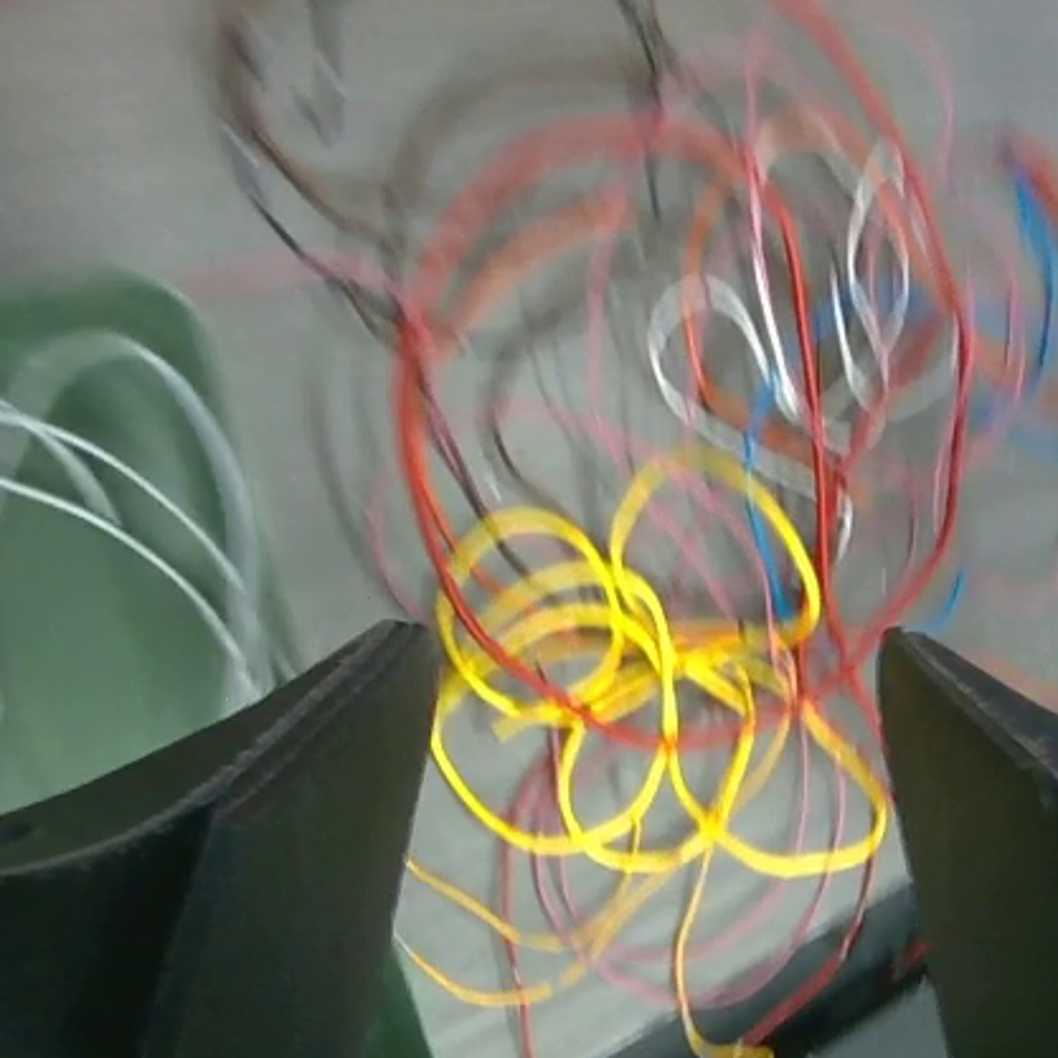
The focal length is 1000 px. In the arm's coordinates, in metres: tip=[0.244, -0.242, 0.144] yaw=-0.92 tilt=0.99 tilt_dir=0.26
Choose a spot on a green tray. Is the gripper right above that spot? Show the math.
Green tray: pixel (105, 663)
Where the gripper would land: (406, 593)
Gap right in the image ≈ -0.070 m
Gap up in the image ≈ -0.014 m
Image right, in the arm's axes = (cos(yaw), sin(yaw)) = (cos(-0.92), sin(-0.92)) = (0.606, -0.796)
Image up, in the arm's axes = (-sin(yaw), cos(yaw)) = (0.796, 0.606)
Move = gap right × image right + gap up × image up = -0.070 × (0.606, -0.796) + (-0.014) × (0.796, 0.606) = (-0.054, 0.047) m
Target = tip + move = (0.244, -0.242) + (-0.054, 0.047) = (0.190, -0.195) m
Length of the move = √((-0.054)² + 0.047²) = 0.072 m
Lined up (within 0.02 m)? 0.072 ≥ 0.02, so no
